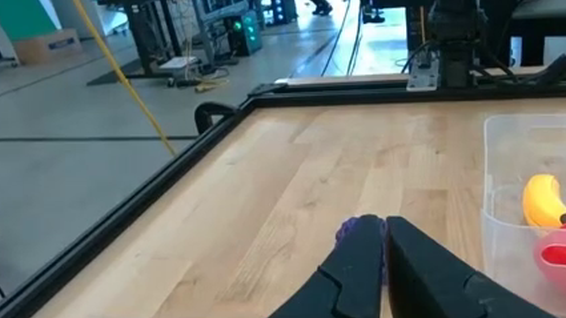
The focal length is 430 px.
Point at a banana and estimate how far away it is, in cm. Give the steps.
Location: (548, 213)
Endpoints: (524, 212), (559, 195)
Apparent size = √((559 − 524)² + (212 − 195)²) = 39 px
Physical size ≈ 3.3 cm
Distance = focal length × physical size / apparent size = 430 × 3.3 / 39 = 36.4 cm
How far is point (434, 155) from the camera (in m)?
0.554
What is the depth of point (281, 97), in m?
0.792
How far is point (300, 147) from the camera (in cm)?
62.3
